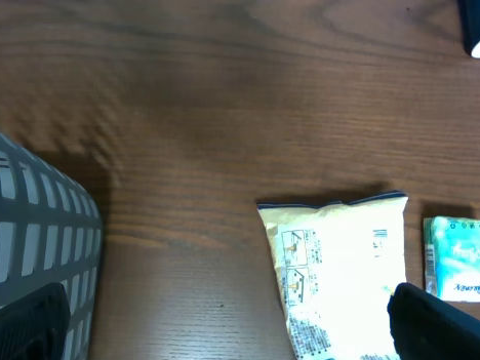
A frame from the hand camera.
Q: Let me know the depth of the teal packet. Report lengths in meters.
A: about 0.291 m
Q: Checking alignment with the teal packet: does the arm go left or right?
A: right
